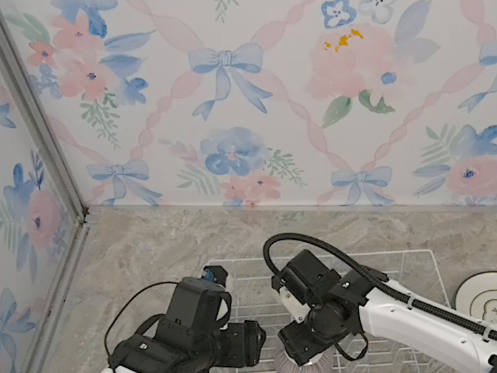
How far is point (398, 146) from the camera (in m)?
1.13
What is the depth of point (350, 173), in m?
1.20
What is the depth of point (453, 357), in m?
0.56
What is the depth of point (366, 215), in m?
1.23
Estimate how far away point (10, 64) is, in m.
0.94
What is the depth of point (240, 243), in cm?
116.5
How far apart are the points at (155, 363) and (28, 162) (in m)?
0.72
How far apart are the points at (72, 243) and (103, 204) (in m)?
0.12
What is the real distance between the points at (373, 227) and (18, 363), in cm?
81.2
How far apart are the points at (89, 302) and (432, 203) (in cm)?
83.3
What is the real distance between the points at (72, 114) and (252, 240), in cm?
46.4
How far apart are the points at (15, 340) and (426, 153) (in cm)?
94.6
